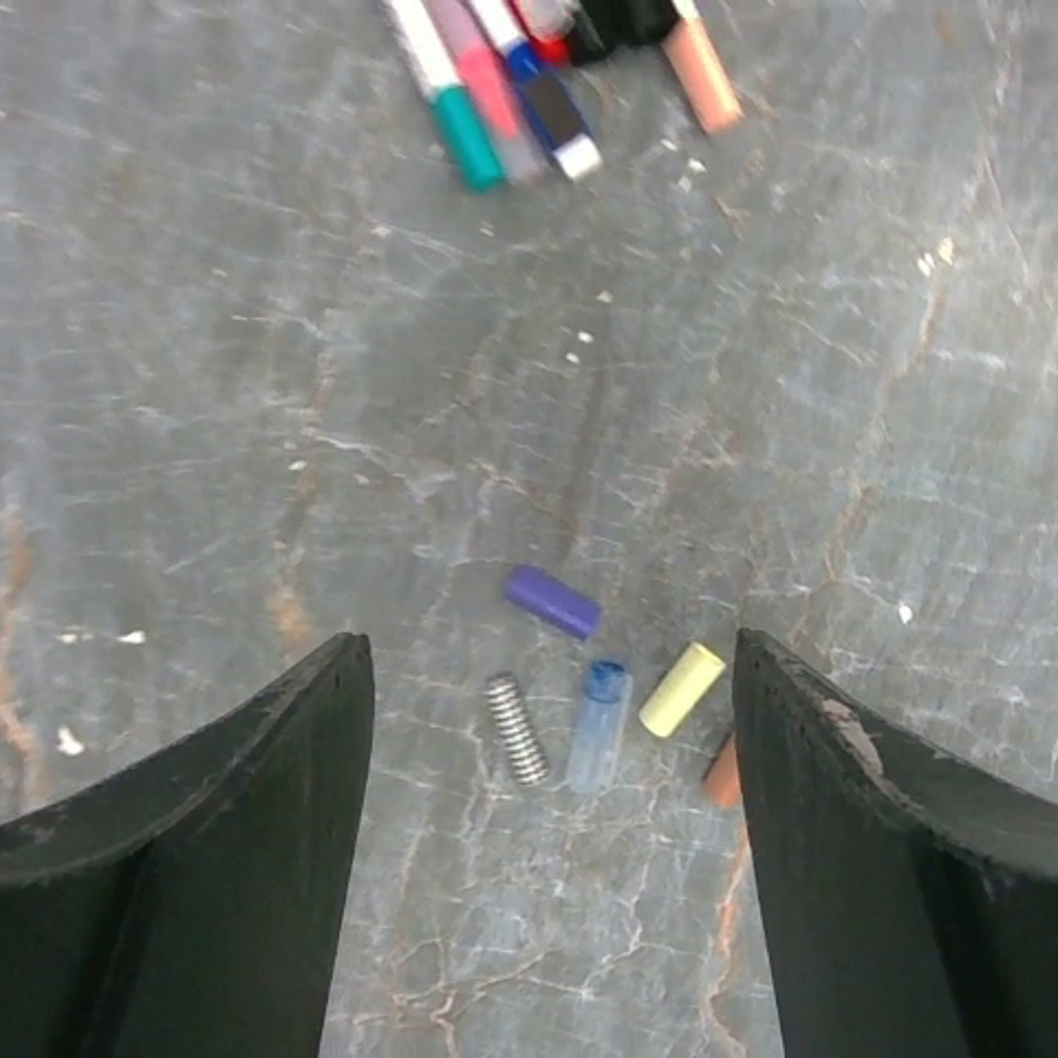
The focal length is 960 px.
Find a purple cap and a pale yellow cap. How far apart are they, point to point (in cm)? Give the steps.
Purple cap: at (543, 596), depth ≈ 30.0 cm
Pale yellow cap: at (699, 666), depth ≈ 30.1 cm
Gap across the image ≈ 5.4 cm
Depth gap = 30.1 - 30.0 = 0.1 cm
Distance = √(gap across the image² + depth gap²) = √(5.4² + 0.1²) = 5.4 cm
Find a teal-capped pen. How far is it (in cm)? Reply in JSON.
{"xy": [466, 137], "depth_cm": 28.2}
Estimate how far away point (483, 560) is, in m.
0.31
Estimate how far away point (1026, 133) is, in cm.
27.6
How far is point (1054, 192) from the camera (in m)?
0.28
